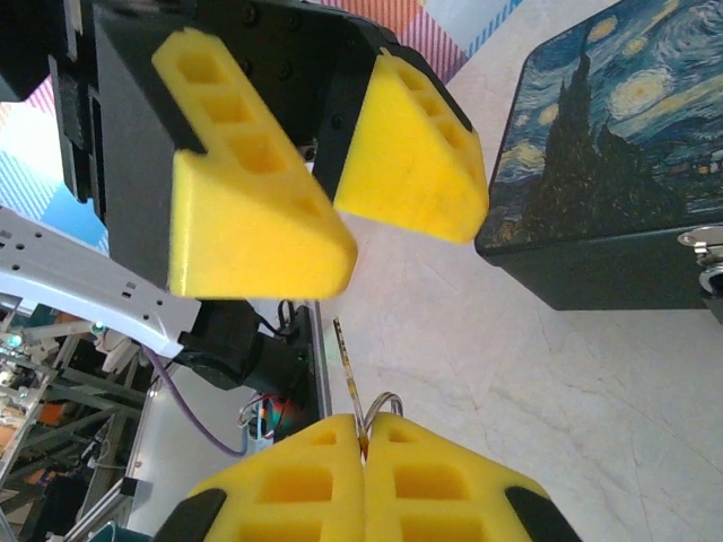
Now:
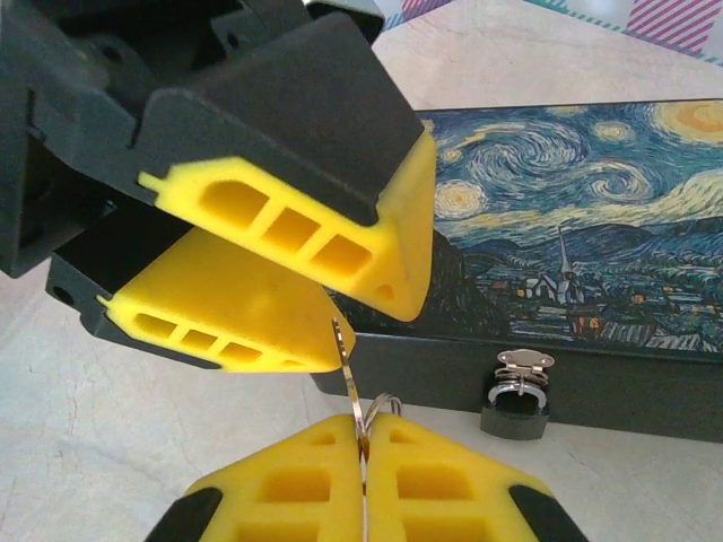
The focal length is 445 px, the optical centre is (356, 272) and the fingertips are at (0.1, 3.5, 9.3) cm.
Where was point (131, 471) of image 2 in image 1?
[420, 383]
